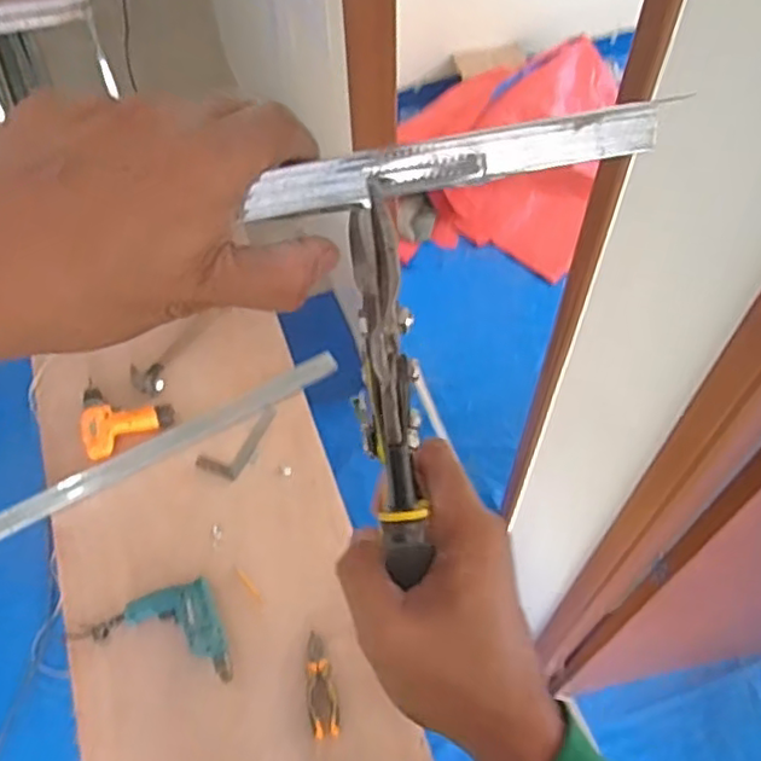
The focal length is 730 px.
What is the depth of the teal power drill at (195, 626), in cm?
145.0
